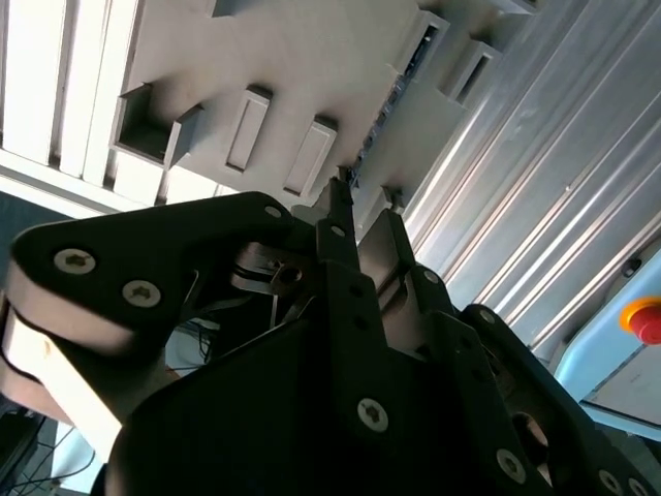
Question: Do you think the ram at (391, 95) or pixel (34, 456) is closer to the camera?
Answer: In the depth comparison of the ram at (391, 95) and pixel (34, 456), the closer one is the ram at (391, 95).

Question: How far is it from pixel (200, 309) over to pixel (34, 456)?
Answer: A straight line from pixel (200, 309) to pixel (34, 456) would be 2340 millimetres long.

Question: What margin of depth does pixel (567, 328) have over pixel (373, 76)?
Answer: Pixel (567, 328) is farther from the camera than pixel (373, 76) by 114 millimetres.

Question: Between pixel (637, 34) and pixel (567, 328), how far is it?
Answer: The 3D distance between pixel (567, 328) and pixel (637, 34) comes to 243 millimetres.

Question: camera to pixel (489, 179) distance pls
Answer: In camera coordinates, pixel (489, 179) has a depth of 302 millimetres.

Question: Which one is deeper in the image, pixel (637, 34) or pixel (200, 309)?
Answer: In terms of distance to the camera, between pixel (200, 309) and pixel (637, 34) the larger belongs to pixel (637, 34).

